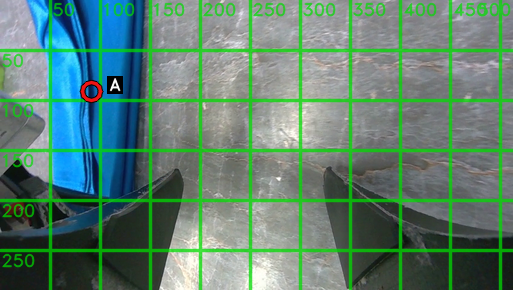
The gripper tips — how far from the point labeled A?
Distance from the claw tips to the point labeled A is estimated at 21.4 centimetres.
